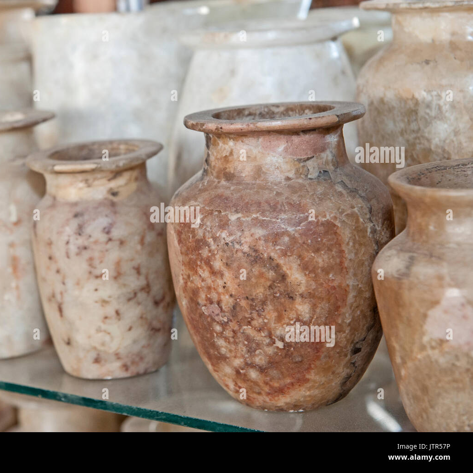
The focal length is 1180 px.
Distance between the spot at (262, 406) and the stone vessel with dark crack seen at (281, 254) please
[mm] approximately 98 mm
Distance between the spot at (281, 389) and the spot at (113, 70) please
[mm] approximately 274 mm
Tell me the distance from the viewpoint to the stone vessel with dark crack seen at (281, 254). [mm] approximately 588 mm
Would you say the spot at (262, 406) sits under 1000 mm away from the camera? Write 1 for yes and 0 for no. 1
How far is the spot at (281, 389) from where the picture was taken? [mm] approximately 624 mm
From this vantage point, how far off is the spot at (266, 351)? [mm] approximately 610 mm
Check whether the distance from the camera to the spot at (113, 70) is below 430 mm. Write 1 for yes and 0 for no. 0
